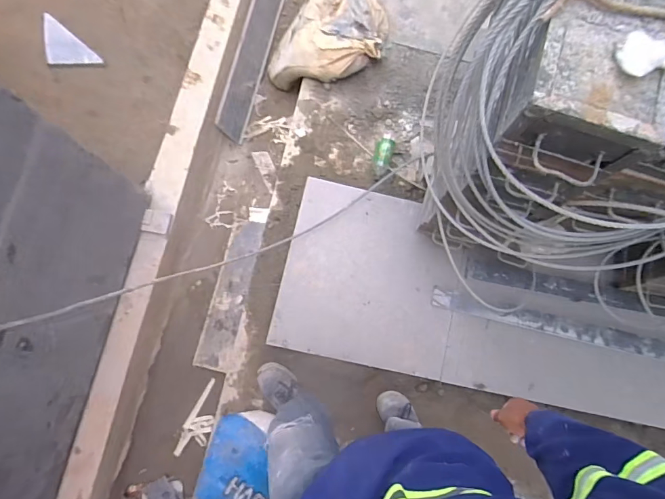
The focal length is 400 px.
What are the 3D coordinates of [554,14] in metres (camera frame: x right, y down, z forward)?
(0.326, -0.340, 0.584)

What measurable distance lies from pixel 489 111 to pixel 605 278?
3.170 feet

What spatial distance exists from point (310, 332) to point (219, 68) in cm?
103.7

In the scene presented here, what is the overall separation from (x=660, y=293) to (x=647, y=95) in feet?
3.351

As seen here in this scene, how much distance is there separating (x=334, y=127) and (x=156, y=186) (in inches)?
26.28

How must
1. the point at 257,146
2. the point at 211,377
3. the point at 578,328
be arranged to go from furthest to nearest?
the point at 257,146
the point at 211,377
the point at 578,328

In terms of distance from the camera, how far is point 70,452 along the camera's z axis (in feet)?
4.282

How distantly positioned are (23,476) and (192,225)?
91.8 centimetres

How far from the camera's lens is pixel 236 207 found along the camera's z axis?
1.717 m

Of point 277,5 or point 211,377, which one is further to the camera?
point 277,5

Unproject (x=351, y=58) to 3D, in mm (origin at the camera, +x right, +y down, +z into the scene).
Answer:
(80, -684, 1525)

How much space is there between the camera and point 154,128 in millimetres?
1630

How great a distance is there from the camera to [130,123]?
164.7 cm

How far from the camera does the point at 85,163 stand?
1.121 m

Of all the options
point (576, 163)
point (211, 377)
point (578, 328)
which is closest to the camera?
point (576, 163)

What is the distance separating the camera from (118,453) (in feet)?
4.684

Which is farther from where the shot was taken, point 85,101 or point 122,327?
point 85,101

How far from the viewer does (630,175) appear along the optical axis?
684mm

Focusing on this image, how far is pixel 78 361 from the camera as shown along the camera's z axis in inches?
50.02

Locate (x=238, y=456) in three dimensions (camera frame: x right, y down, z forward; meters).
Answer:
(-0.294, 0.664, 1.277)

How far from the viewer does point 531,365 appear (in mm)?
1310

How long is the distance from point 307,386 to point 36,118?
99.6 centimetres
